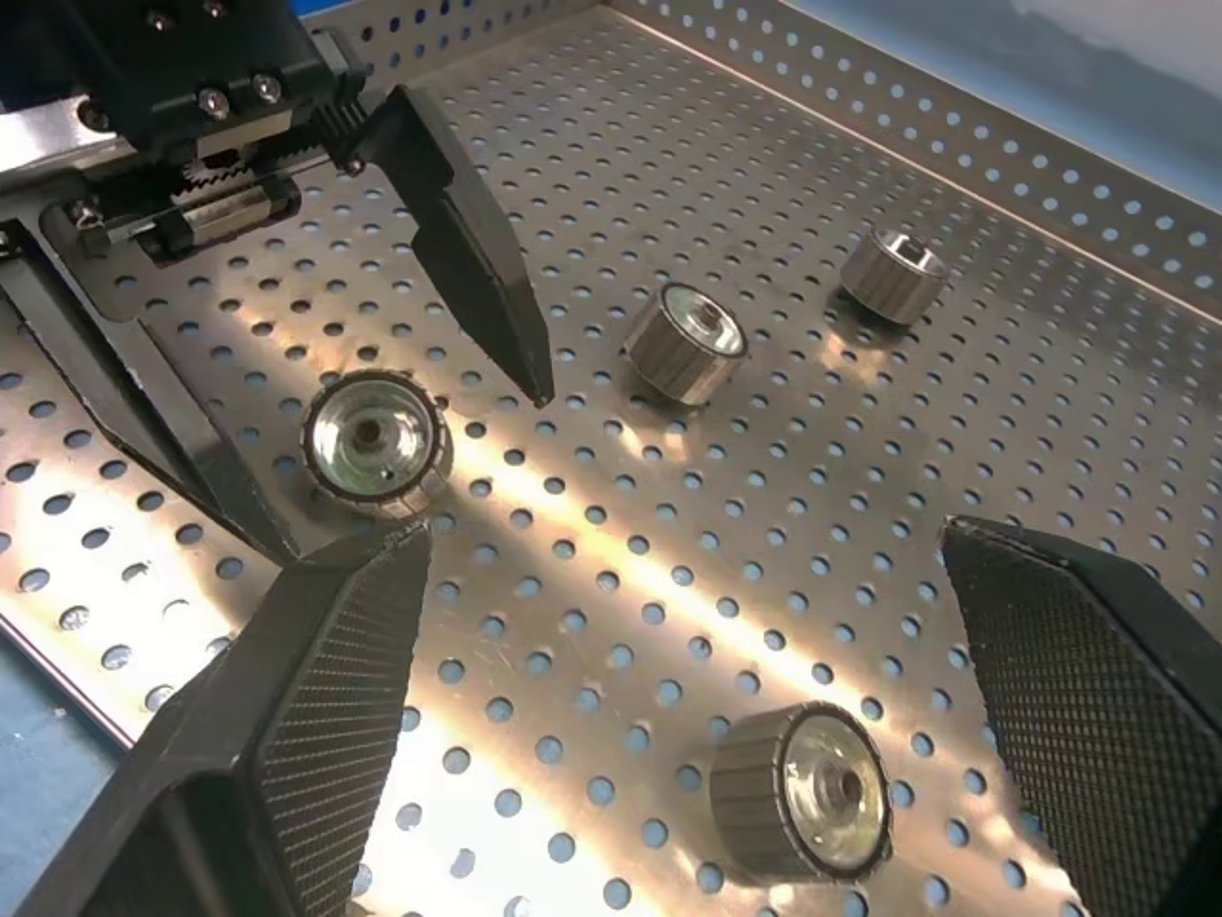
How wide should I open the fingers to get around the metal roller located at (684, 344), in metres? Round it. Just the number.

0.04

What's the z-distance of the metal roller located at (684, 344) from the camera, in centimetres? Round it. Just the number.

25

